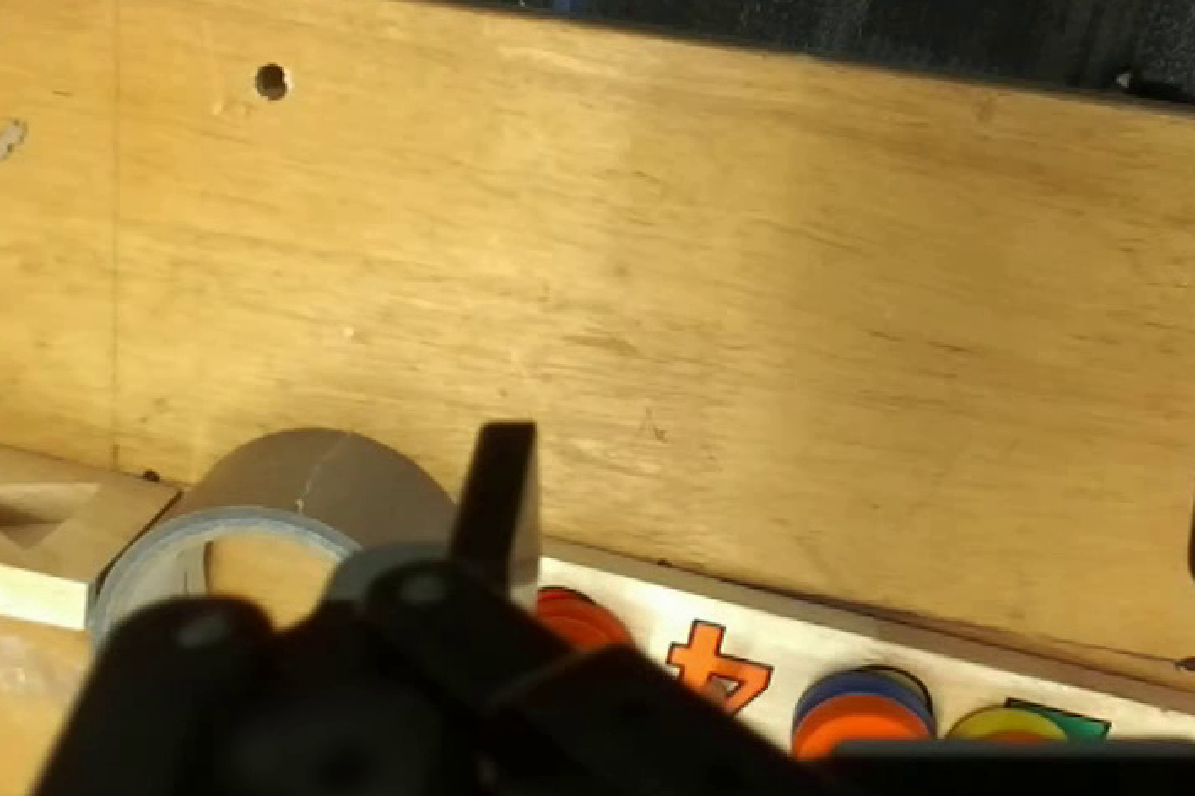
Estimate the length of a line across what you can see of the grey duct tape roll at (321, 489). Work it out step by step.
Real size ≈ 7.9 cm
Edge pixels: (116, 559), (427, 474)
Size in the image = sqrt((427 - 116)^2 + (559 - 474)^2) = 322 px
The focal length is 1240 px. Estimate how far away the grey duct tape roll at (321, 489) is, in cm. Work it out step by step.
Distance from the camera = focal length * real size / size in the image = 1240 * 7.9 / 322 = 30.4 cm
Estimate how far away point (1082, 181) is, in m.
0.299
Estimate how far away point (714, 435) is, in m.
0.329
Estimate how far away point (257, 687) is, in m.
0.102
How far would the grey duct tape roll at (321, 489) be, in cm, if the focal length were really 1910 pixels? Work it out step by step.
Distance from the camera = focal length * real size / size in the image = 1910 * 7.9 / 322 = 46.9 cm
